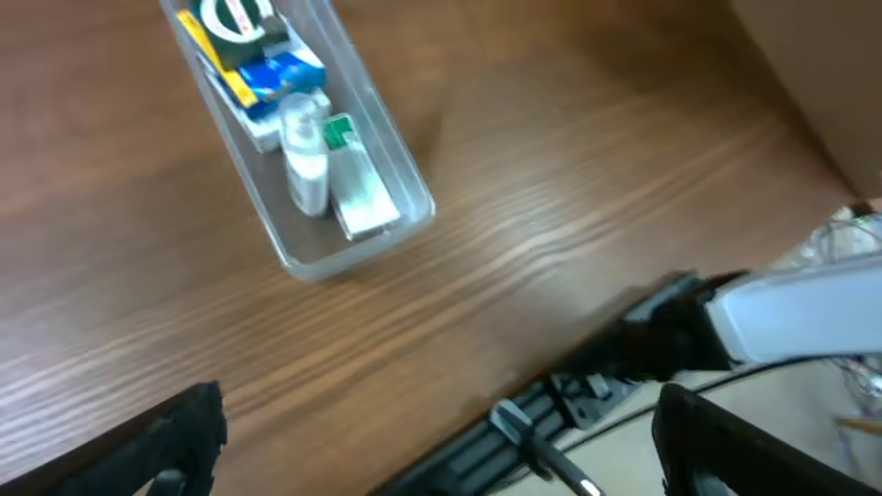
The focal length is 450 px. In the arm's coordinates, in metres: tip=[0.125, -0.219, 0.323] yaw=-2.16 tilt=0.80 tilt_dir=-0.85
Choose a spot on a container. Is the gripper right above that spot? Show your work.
Container: at (317, 262)
Spot straight below the gripper: (347, 395)
Gap right in the image ≈ -0.037 m
Gap up in the image ≈ 0.122 m
Image right, in the arm's axes = (cos(yaw), sin(yaw)) = (cos(-2.16), sin(-2.16)) = (-0.556, -0.831)
Image up, in the arm's axes = (-sin(yaw), cos(yaw)) = (0.831, -0.556)
Move = gap right * image right + gap up * image up = -0.037 * (-0.556, -0.831) + 0.122 * (0.831, -0.556) = (0.122, -0.037) m
Target = tip + move = (0.125, -0.219) + (0.122, -0.037) = (0.247, -0.256) m
Distance to move = sqrt(0.122^2 + (-0.037)^2) = 0.127 m
Lined up (within 0.02 m)? 0.127 >= 0.02, so no
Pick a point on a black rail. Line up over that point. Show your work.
Black rail: at (553, 427)
Spot straight below the gripper: (347, 395)
Gap right in the image ≈ 0.196 m
Gap up in the image ≈ -0.029 m
Image right, in the arm's axes = (cos(yaw), sin(yaw)) = (cos(-2.16), sin(-2.16)) = (-0.556, -0.831)
Image up, in the arm's axes = (-sin(yaw), cos(yaw)) = (0.831, -0.556)
Move = gap right * image right + gap up * image up = 0.196 * (-0.556, -0.831) + (-0.029) * (0.831, -0.556) = (-0.133, -0.147) m
Target = tip + move = (0.125, -0.219) + (-0.133, -0.147) = (-0.008, -0.366) m
Distance to move = sqrt((-0.133)^2 + (-0.147)^2) = 0.198 m
Lined up before the move (within 0.02 m)? 0.198 >= 0.02, so no
